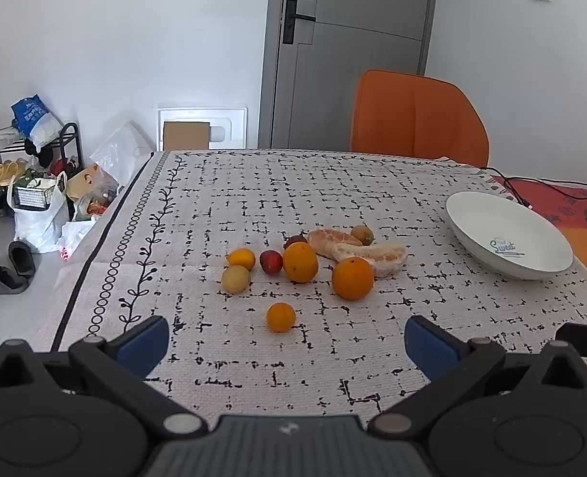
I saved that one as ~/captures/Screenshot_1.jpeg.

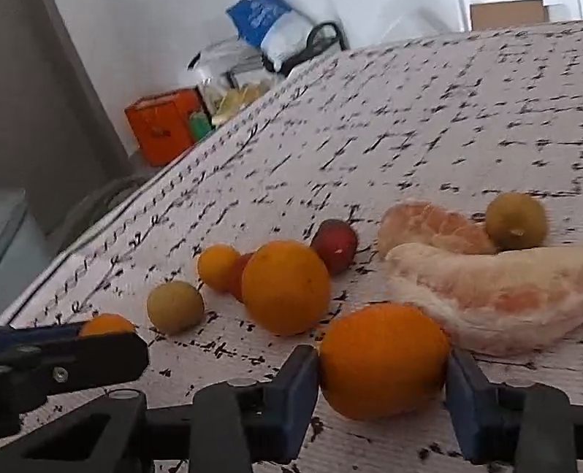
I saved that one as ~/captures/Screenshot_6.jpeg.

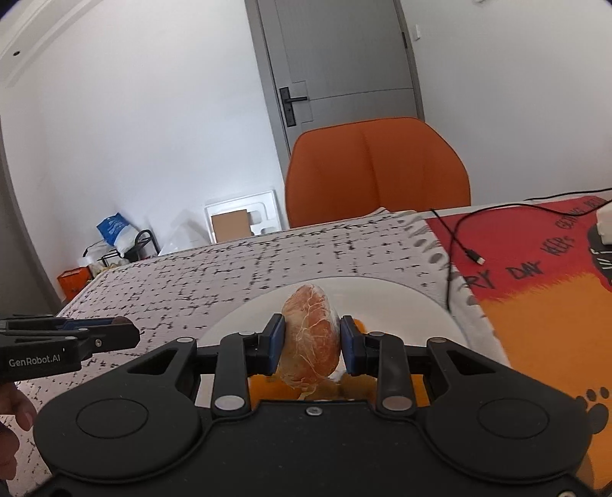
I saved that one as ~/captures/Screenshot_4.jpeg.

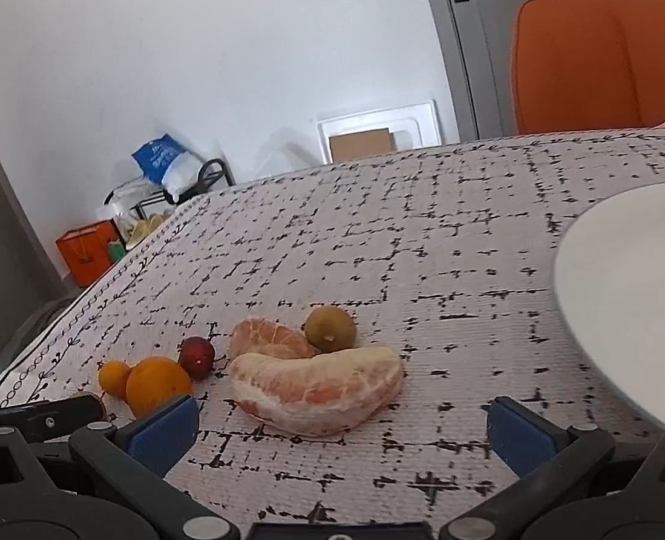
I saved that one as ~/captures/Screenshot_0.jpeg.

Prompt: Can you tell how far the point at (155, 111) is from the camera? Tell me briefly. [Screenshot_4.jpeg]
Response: Looks like 56.6in.

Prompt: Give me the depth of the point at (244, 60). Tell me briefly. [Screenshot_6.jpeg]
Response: Around 78.9in.

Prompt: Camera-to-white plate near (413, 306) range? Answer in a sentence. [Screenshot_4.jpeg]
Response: The camera is 8.3in from the white plate near (413, 306).

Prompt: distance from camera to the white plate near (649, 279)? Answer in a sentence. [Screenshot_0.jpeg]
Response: The camera is 7.8in from the white plate near (649, 279).

